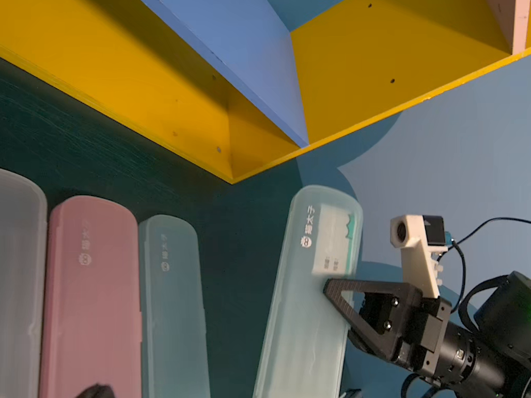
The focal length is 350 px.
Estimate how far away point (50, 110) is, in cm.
31.7
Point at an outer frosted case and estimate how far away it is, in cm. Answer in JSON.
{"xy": [297, 387], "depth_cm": 29.8}
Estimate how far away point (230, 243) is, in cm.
50.2
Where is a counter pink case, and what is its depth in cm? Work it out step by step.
Position in the image: (90, 353)
Edge pixels: (44, 335), (141, 335)
Apparent span = 141 - 44 = 97 px
True span ≈ 7.8 cm
Depth = focal length × true span / apparent span = 350 × 7.8 / 97 = 28.1 cm
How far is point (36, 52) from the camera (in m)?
0.312
